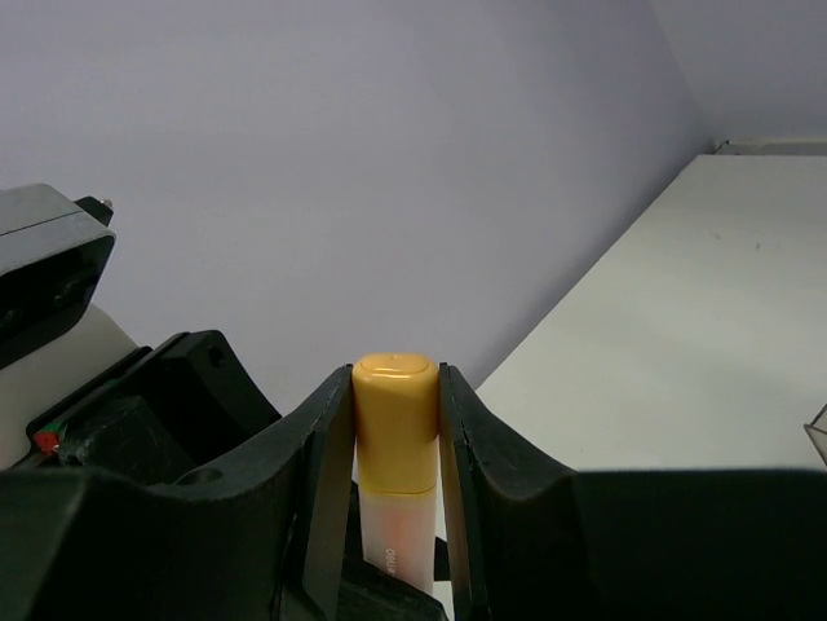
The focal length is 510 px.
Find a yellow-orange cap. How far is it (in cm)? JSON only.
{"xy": [394, 384], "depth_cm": 13.0}
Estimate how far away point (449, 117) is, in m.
0.59
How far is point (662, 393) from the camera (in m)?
0.48
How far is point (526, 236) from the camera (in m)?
0.67
